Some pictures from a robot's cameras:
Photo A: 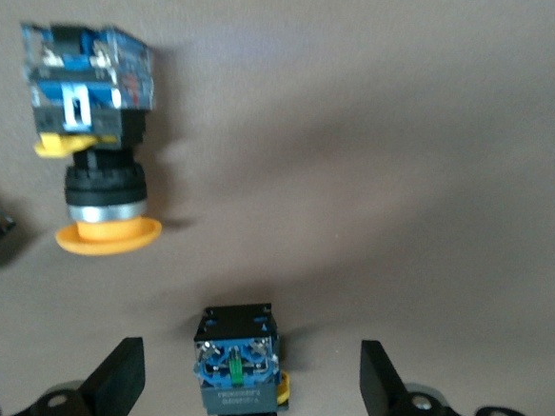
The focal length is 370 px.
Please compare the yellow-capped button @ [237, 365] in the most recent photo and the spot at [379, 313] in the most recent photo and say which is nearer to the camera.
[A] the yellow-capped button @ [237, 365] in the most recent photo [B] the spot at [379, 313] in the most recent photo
A

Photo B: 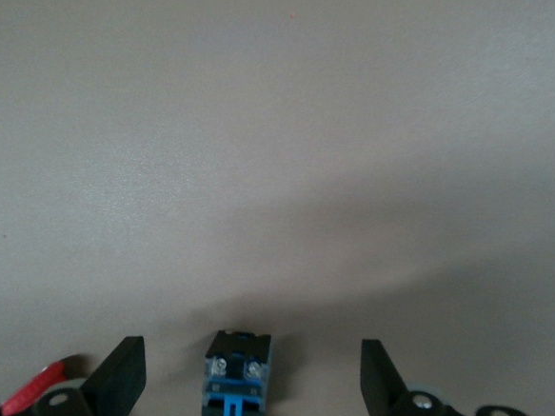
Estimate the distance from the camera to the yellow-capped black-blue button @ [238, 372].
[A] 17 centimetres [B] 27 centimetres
A

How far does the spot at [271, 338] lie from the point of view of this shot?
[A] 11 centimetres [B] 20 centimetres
B

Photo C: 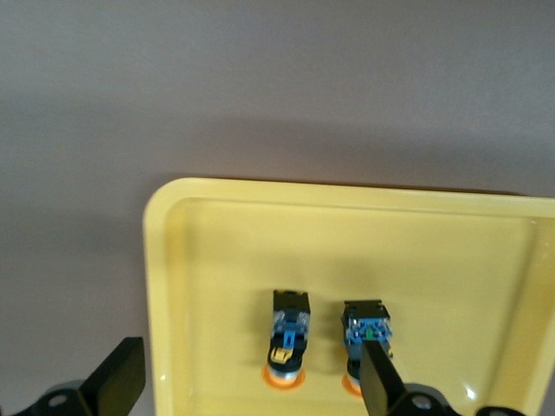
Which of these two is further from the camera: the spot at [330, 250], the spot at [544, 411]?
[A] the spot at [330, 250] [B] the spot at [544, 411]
B

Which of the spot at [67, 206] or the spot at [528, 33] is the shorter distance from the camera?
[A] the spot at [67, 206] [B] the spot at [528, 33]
B

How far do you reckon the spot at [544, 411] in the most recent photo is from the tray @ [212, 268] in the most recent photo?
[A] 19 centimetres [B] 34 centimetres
B

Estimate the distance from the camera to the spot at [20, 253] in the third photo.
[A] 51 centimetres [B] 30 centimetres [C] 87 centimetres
B

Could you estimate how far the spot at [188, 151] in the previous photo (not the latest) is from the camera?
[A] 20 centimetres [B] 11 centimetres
A

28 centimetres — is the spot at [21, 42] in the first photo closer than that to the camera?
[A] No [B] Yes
B

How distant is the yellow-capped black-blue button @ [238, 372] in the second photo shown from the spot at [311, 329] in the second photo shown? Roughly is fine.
5 centimetres.

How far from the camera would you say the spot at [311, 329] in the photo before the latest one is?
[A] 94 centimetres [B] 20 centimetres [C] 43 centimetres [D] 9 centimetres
B

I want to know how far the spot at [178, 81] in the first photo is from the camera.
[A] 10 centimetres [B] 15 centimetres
B

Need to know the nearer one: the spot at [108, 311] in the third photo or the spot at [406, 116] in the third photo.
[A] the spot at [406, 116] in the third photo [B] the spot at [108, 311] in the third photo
A

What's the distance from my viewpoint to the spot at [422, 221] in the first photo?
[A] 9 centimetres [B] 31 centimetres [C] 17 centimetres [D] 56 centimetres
C

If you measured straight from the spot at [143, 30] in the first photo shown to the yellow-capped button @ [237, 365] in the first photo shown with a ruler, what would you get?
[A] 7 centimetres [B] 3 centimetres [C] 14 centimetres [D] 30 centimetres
C

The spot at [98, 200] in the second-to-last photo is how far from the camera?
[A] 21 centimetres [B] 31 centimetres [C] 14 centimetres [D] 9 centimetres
A

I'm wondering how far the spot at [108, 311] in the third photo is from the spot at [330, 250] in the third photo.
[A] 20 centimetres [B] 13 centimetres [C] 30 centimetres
A

